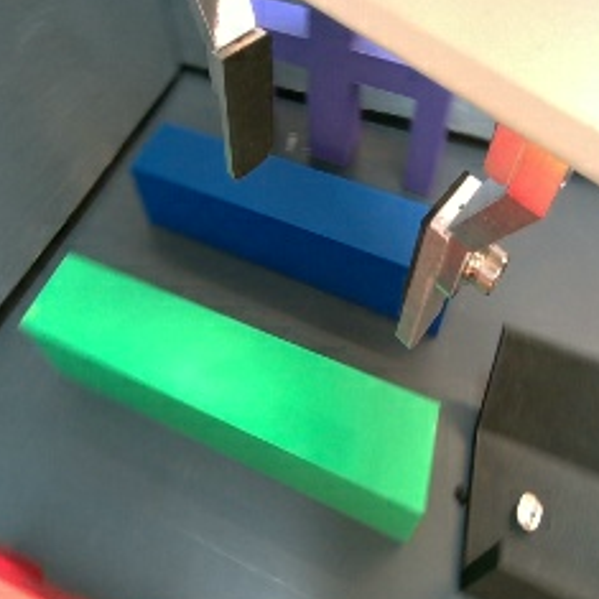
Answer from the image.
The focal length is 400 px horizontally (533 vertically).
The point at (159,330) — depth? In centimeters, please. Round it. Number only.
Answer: 19
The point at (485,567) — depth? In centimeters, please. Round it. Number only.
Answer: 14
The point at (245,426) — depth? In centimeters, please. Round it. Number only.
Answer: 17
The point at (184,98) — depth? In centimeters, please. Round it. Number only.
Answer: 34
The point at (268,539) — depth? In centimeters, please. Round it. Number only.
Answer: 18
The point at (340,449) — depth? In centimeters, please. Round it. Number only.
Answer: 16
